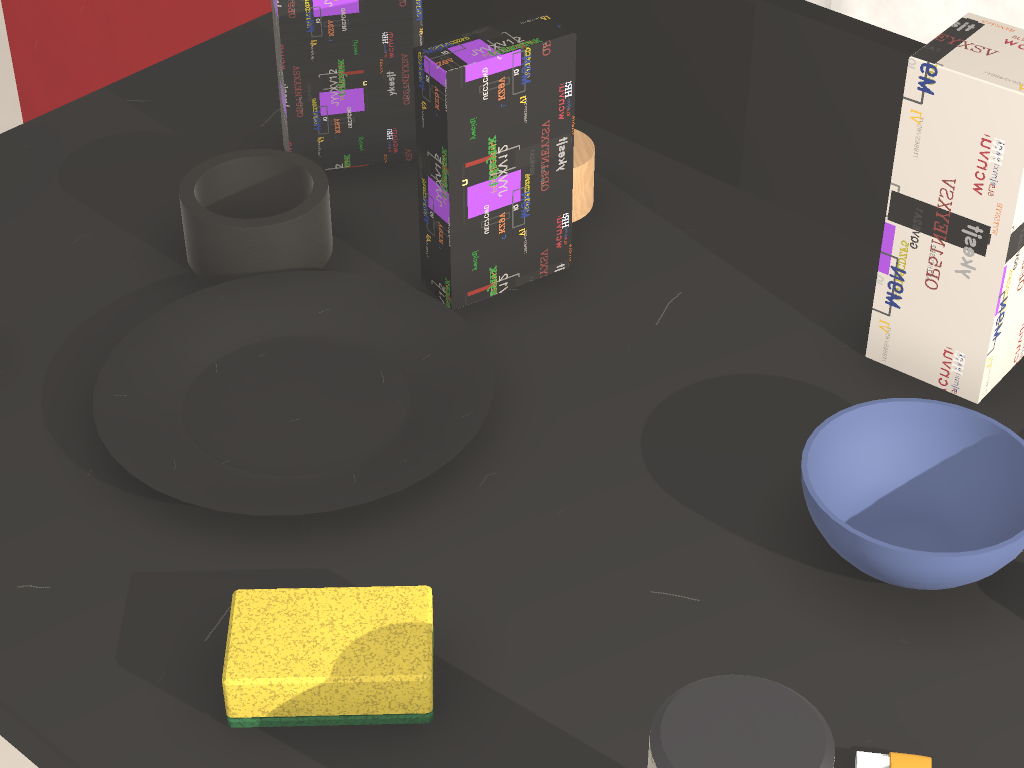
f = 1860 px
Would you say the bowl at column 917, row 491 sits under 2 m away from the camera? Answer: yep
From the camera, how far is the sponge at column 329, row 656? [m] No need to be exact. Answer: 0.88
How far off is pixel column 954, row 269 from whoever took this picture? [m] No need to be exact. Answer: 1.05
Of pixel column 543, row 124 and pixel column 1019, row 20, is the latter farther from the camera? Answer: yep
How much farther away does pixel column 827, row 275 sit than pixel column 237, row 652? [m] No need to be exact. Answer: 0.31
Does pixel column 61, row 343 sit beyond the 2 m mark from the camera? Answer: nope
